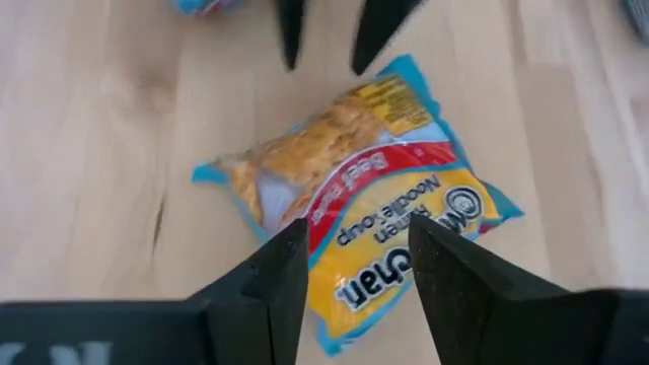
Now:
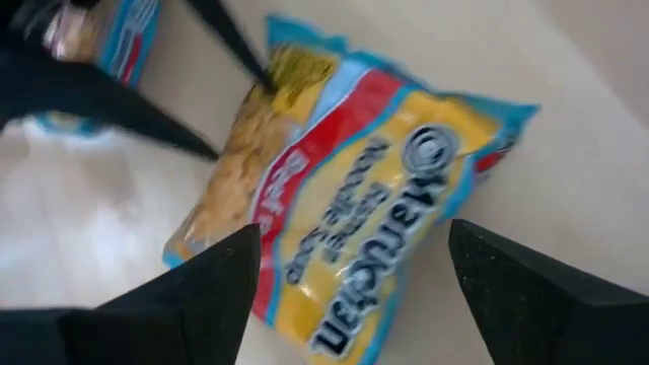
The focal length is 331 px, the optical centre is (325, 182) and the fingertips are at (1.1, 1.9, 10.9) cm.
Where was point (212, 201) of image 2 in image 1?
[295, 150]
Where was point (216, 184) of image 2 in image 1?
[304, 138]
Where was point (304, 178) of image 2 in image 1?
[379, 176]
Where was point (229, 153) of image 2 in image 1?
[327, 121]
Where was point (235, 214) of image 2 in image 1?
[316, 171]
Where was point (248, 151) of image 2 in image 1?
[344, 130]
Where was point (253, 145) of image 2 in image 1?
[349, 128]
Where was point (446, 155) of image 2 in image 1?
[476, 212]
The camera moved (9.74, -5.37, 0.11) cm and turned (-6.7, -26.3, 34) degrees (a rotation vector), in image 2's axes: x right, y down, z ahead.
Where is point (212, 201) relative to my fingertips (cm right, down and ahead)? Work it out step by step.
In image 1: (295, 150)
Lens distortion: small
With the camera's turn undone = (295, 150) rotated by (6.7, 26.3, -34) degrees = (418, 87)
Parallax in x = 418 − 212 = 206 px
Pixels from centre = 418 − 325 = 93 px
Depth = (focal length × move right − pixels from centre × move ahead) ÷ parallax = (331 × 9.74 − 93 × 0.11) ÷ 206 = (3223.94 − 10.23) ÷ 206 = 3213.71 ÷ 206 = 15.6 cm
Right of the camera = (x − centre x) × depth ÷ focal length = (212 − 325) × 15.6 ÷ 331 = -5.3 cm
Down from the camera = (y − centre y) × depth ÷ focal length = (201 − 182) × 15.6 ÷ 331 = 0.9 cm
From the fingertips = (right, down, depth) − fingertips = (-5.3, 0.9, 15.6) − (1.1, 1.9, 10.9) = (-6.4, -1.0, 4.7) cm
Between the fingers? no
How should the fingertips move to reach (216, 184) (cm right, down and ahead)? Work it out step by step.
In image 1: (304, 138)
Lens distortion: small
With the camera's turn undone = (304, 138) rotated by (6.7, 26.3, -34) degrees = (419, 70)
Parallax in x = 419 − 216 = 203 px
Pixels from centre = 419 − 325 = 94 px
Depth = (focal length × move right − pixels from centre × move ahead) ÷ parallax = (331 × 9.74 − 94 × 0.11) ÷ 203 = (3223.94 − 10.34) ÷ 203 = 3213.6 ÷ 203 = 15.8 cm
Right of the camera = (x − centre x) × depth ÷ focal length = (216 − 325) × 15.8 ÷ 331 = -5.2 cm
Down from the camera = (y − centre y) × depth ÷ focal length = (184 − 182) × 15.8 ÷ 331 = 0.1 cm
From the fingertips = (right, down, depth) − fingertips = (-5.2, 0.1, 15.8) − (1.1, 1.9, 10.9) = (-6.3, -1.8, 4.9) cm
Between the fingers? no
